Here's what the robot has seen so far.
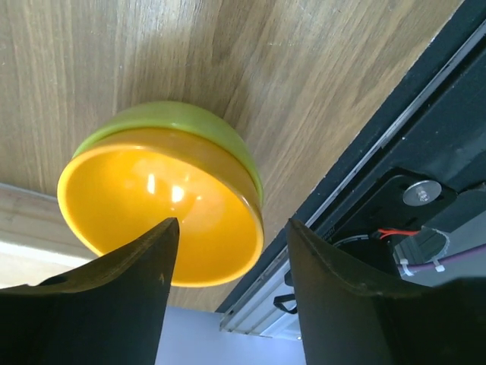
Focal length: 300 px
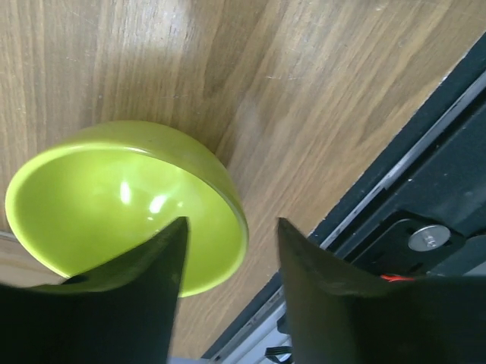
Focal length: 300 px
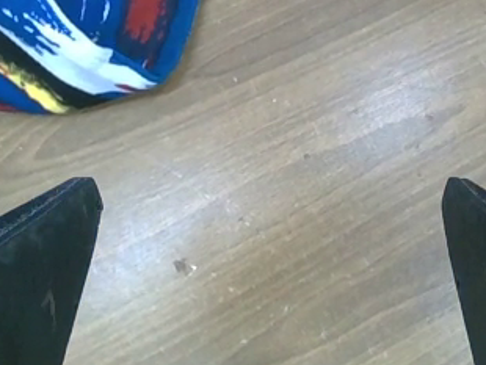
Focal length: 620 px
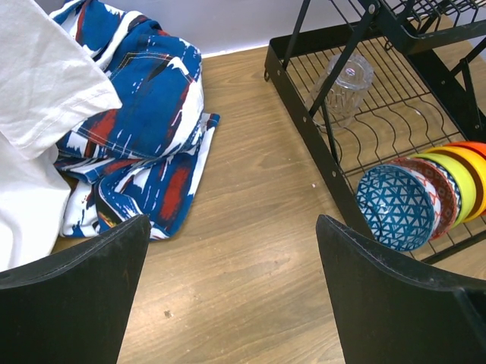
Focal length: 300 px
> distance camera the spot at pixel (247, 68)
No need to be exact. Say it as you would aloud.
Fifty-five centimetres.
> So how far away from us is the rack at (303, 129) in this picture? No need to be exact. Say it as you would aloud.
Forty-six centimetres.
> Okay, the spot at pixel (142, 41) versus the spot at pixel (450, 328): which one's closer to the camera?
The spot at pixel (450, 328).
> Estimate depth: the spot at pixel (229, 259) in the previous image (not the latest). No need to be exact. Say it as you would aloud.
Thirty-four centimetres.
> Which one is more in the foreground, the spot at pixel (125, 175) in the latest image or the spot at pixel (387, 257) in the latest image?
The spot at pixel (387, 257) in the latest image.
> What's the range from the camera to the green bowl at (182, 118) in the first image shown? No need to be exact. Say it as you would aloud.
Fifteen centimetres.
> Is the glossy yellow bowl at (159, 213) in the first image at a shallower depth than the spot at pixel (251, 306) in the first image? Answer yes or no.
Yes.
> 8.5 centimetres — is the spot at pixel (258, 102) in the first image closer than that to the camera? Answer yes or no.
No.
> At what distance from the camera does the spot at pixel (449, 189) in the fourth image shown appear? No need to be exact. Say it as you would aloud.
Thirty-five centimetres.
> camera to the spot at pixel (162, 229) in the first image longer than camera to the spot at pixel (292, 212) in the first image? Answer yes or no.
No.
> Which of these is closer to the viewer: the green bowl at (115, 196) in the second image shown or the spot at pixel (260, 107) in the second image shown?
The spot at pixel (260, 107) in the second image shown.
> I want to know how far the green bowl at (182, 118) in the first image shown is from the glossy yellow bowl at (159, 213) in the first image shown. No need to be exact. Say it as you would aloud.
Nine centimetres.
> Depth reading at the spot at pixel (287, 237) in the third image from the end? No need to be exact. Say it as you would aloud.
Eleven centimetres.
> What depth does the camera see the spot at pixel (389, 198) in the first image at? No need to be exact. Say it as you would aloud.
Twenty-six centimetres.
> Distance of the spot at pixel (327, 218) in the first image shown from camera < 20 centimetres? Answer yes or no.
No.
